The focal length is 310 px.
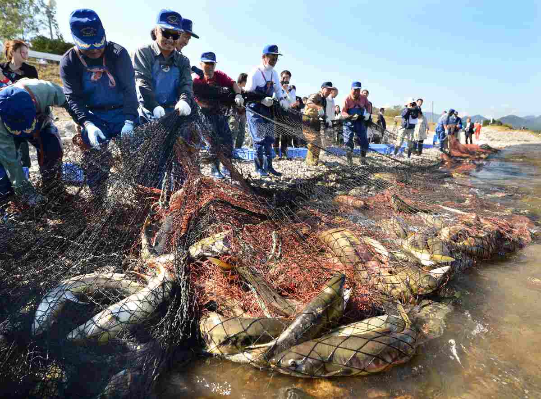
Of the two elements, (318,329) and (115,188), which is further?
(115,188)

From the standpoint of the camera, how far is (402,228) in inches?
164

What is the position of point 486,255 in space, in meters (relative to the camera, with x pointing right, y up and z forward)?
(2.78, -0.72, 4.00)

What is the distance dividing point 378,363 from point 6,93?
4.38m

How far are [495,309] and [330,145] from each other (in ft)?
15.6

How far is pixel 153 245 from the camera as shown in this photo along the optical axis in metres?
3.21

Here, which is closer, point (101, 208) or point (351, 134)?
point (101, 208)

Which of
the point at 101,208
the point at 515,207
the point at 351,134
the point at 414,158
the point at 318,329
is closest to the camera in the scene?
the point at 318,329

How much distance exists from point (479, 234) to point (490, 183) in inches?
228

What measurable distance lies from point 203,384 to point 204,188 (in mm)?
1890

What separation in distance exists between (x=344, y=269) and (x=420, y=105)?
43.8 feet

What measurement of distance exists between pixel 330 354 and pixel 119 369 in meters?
1.44

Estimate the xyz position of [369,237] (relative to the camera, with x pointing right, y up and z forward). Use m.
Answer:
(1.18, -0.45, 3.72)

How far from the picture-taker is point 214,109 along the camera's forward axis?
621cm

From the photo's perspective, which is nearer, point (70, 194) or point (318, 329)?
point (318, 329)

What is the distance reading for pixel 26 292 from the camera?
2.18m

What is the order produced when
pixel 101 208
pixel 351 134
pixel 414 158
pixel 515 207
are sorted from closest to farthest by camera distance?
pixel 101 208
pixel 515 207
pixel 351 134
pixel 414 158

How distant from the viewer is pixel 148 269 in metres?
2.91

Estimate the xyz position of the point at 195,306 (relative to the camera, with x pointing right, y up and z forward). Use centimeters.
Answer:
(-65, -94, 272)

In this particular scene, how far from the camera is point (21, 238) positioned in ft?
8.72

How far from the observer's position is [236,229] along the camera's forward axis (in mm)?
3096

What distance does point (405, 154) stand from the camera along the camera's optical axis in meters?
13.2

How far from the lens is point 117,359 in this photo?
6.88 ft
